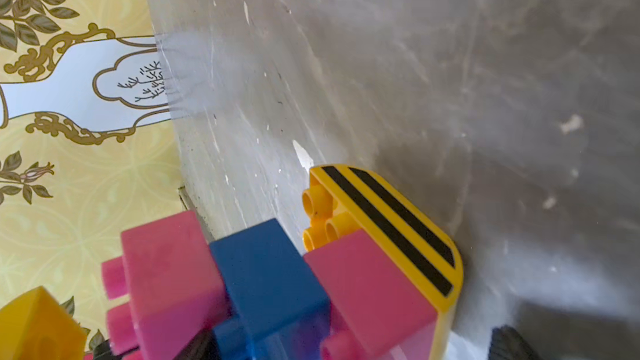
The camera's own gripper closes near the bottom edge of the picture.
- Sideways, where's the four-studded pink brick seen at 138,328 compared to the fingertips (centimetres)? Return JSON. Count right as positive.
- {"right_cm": -5.0}
